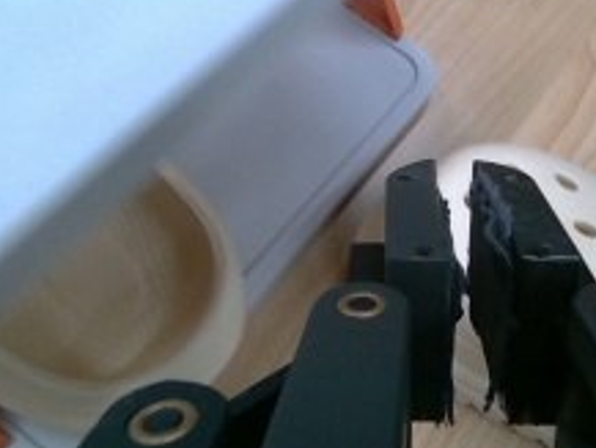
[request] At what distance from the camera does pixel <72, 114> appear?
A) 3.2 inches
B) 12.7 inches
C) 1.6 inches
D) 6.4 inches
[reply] A
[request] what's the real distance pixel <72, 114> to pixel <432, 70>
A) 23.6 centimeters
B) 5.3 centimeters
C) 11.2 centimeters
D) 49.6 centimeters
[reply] A
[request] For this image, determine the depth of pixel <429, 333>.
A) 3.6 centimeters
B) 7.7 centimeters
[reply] B
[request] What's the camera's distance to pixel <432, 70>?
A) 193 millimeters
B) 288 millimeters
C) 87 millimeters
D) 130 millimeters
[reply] B
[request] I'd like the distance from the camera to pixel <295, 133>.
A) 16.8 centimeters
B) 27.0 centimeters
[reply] B
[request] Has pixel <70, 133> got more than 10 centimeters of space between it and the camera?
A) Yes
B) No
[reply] B
